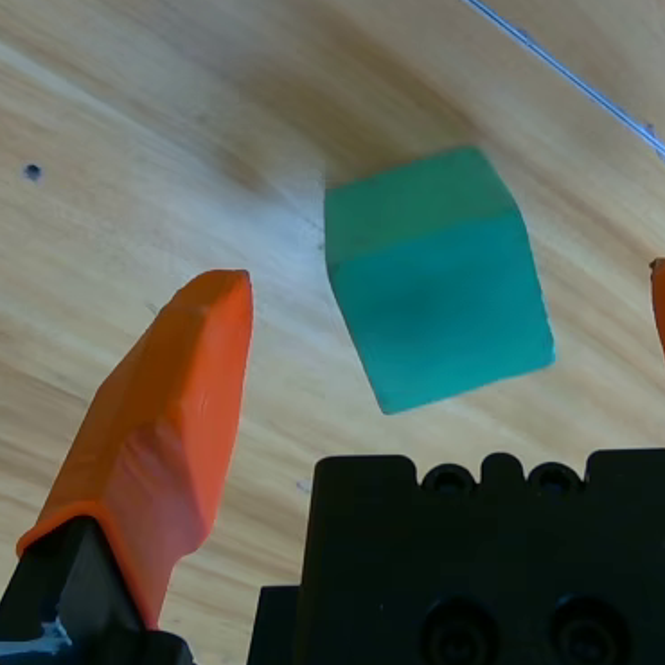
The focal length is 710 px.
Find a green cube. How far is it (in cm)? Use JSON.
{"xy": [435, 277], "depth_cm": 14.2}
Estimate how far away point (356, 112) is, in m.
0.17
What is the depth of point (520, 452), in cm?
22.0
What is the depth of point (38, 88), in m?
0.16
